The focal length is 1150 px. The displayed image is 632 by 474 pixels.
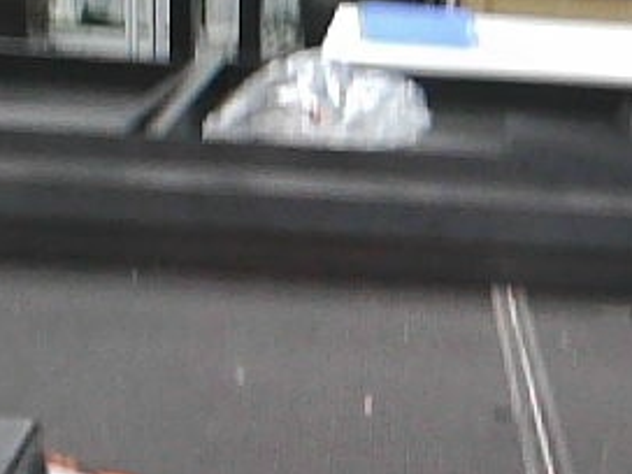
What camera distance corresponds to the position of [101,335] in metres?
0.874

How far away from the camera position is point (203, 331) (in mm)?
884

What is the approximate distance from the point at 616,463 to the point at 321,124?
103.4 centimetres

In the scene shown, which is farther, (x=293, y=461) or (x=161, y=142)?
(x=161, y=142)

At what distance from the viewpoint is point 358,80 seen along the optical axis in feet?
5.762

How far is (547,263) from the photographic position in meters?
0.954

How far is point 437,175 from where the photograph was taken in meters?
1.159

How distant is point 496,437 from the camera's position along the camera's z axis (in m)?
0.730

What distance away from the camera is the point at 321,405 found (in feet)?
2.537

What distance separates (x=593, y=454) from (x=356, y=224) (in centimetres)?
32.7

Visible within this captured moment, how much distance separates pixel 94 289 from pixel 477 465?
1.283ft

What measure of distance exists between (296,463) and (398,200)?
1.024 feet

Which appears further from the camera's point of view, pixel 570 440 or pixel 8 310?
pixel 8 310

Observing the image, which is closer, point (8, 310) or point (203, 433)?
point (203, 433)

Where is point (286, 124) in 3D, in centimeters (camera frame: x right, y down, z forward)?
(-4.3, -16.7, 170.8)

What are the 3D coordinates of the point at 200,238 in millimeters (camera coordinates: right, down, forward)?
(-97, 1, 994)

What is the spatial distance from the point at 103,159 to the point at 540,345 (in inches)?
21.18

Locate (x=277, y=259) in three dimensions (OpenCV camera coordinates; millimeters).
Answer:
(-32, 19, 991)

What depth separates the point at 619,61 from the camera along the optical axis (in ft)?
7.513

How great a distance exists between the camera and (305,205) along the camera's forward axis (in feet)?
3.182

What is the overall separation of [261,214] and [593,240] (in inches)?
10.99

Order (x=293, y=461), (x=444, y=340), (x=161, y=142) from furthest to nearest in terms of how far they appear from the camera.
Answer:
(x=161, y=142), (x=444, y=340), (x=293, y=461)

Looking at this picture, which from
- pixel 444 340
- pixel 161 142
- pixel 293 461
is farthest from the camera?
pixel 161 142
